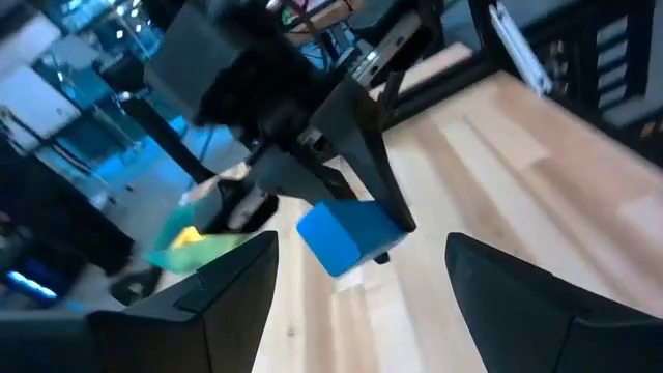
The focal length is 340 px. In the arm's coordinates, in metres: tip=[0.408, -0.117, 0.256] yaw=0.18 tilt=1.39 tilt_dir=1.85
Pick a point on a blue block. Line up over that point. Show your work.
Blue block: pixel (347, 237)
Going straight down, the gripper lands at: (365, 248)
Error right in the image ~ -0.005 m
Error up in the image ~ 0.005 m
Image right, in the arm's axes = (cos(yaw), sin(yaw)) = (cos(0.18), sin(0.18)) = (0.984, 0.179)
Image up, in the arm's axes = (-sin(yaw), cos(yaw)) = (-0.179, 0.984)
Move = error right * image right + error up * image up = -0.005 * (0.984, 0.179) + 0.005 * (-0.179, 0.984) = (-0.006, 0.004) m
Target = tip + move = (0.408, -0.117) + (-0.006, 0.004) = (0.402, -0.113) m
Length of the move = sqrt((-0.006)**2 + 0.004**2) = 0.007 m
Lined up to begin with (within 0.02 m)? 0.007 < 0.02, so yes
